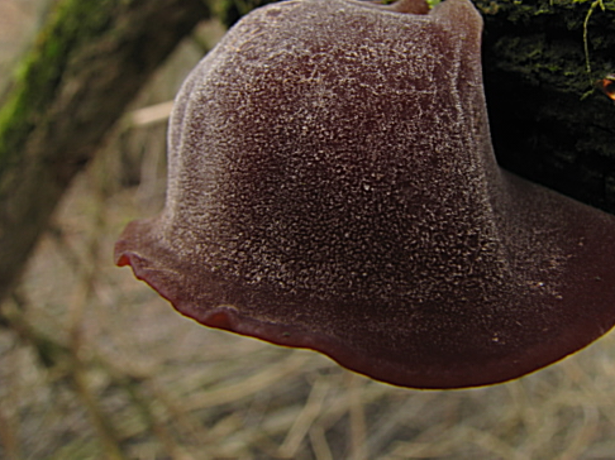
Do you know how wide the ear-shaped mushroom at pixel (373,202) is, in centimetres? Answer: 5.2
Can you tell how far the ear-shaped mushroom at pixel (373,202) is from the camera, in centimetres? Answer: 7.1
